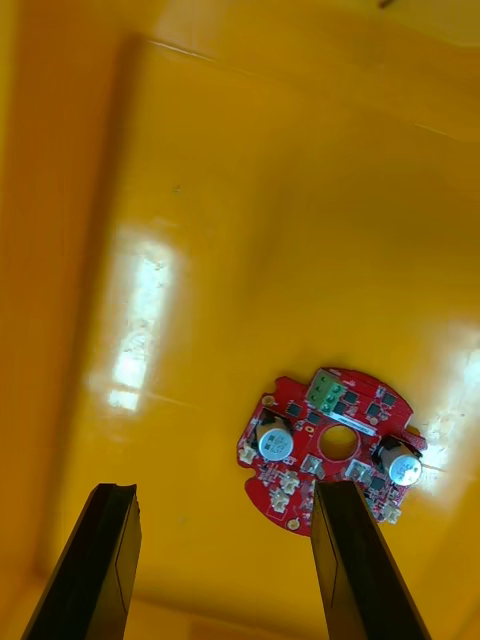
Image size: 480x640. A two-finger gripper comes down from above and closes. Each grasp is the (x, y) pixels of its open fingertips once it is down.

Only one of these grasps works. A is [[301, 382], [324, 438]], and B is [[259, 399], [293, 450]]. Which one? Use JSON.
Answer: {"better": "B", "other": "misses"}

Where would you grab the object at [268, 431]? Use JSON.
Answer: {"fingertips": [[250, 410], [296, 445]]}

